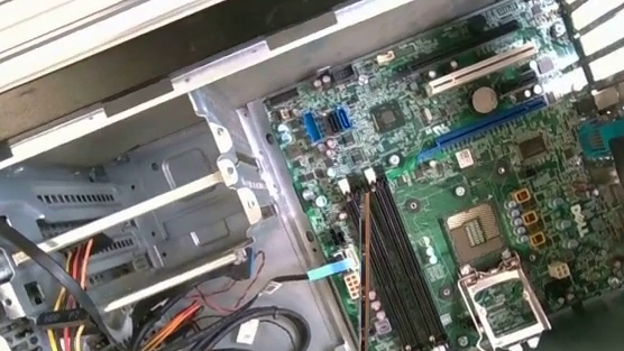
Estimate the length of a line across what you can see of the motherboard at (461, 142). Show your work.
Real size ≈ 25.1 cm
Opposite edges: (420, 35), (537, 341)
Size in the image = sqrt((537 - 420)^2 + (341 - 35)^2) = 328 px
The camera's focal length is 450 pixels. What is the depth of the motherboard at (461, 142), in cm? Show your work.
Depth = focal length * real size / size in the image = 450 * 25.1 / 328 = 34.4 cm
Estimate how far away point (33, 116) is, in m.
0.187
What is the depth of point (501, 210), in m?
0.353
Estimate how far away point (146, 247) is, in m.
0.360
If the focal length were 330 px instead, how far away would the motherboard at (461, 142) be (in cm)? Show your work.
Depth = focal length * real size / size in the image = 330 * 25.1 / 328 = 25.3 cm
